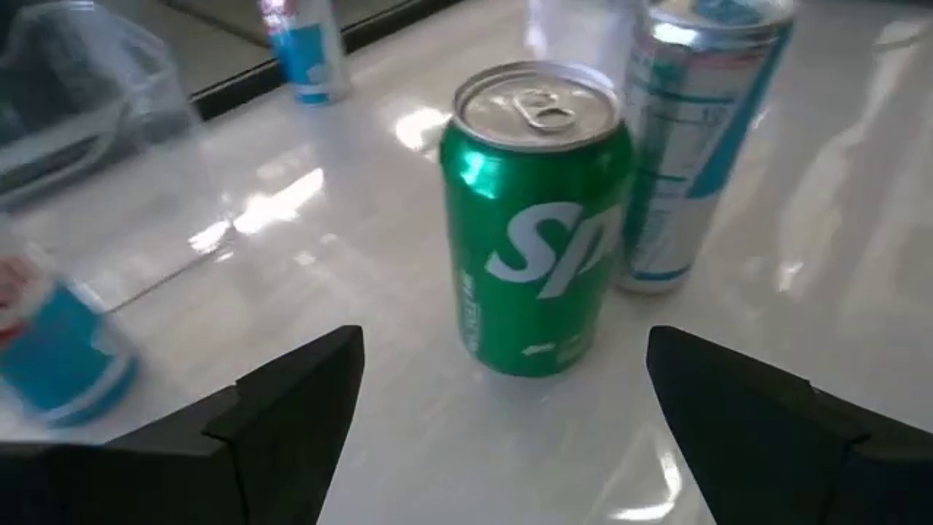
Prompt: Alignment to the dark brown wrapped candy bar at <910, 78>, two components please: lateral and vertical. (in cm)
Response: I don't see any dark brown wrapped candy bar in this image.

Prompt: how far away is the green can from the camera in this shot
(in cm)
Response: about 14.3 centimeters

